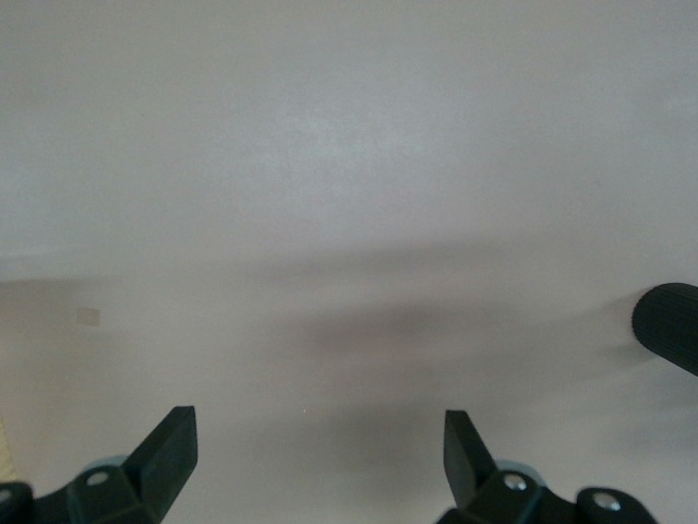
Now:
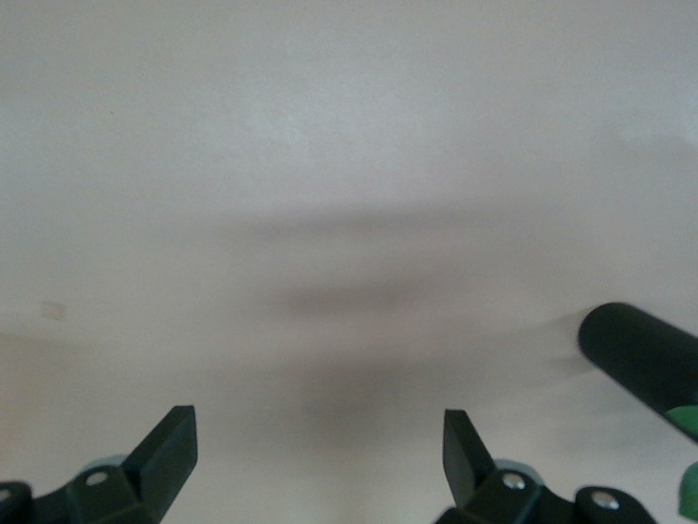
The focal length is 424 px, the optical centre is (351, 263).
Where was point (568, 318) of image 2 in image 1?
[620, 302]
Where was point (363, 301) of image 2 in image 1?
[399, 293]
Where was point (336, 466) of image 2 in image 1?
[379, 472]
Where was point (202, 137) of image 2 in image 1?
[230, 133]
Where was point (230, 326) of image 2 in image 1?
[264, 325]
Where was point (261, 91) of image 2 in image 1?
[287, 83]
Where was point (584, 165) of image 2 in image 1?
[624, 137]
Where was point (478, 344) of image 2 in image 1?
[523, 334]
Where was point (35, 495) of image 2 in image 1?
on the gripper
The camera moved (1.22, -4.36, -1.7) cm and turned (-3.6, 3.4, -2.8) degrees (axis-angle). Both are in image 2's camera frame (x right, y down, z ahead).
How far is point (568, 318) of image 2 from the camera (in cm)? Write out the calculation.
In image 1: (620, 302)
Lens distortion: small
Corrected for the turn = (620, 302) rotated by (3.6, -3.4, 2.8) degrees = (583, 286)
Disparity in y = 286 - 318 = -32 px
Pixels from centre = 286 - 263 = 23 px
Depth = (focal length * move down - pixels from centre * move ahead) / disparity = (424 * (-4.36) - 23 * (-1.7)) / (-32) = (-1848.64 - (-39.1)) / (-32) = -1809.54 / (-32) = 56.5 cm
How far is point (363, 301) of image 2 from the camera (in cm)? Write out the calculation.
In image 1: (399, 293)
Lens distortion: small
Corrected for the turn = (399, 293) rotated by (3.6, -3.4, 2.8) degrees = (373, 268)
Disparity in y = 268 - 301 = -33 px
Pixels from centre = 268 - 263 = 5 px
Depth = (focal length * move down - pixels from centre * move ahead) / disparity = (424 * (-4.36) - 5 * (-1.7)) / (-33) = (-1848.64 - (-8.5)) / (-33) = -1840.14 / (-33) = 55.8 cm
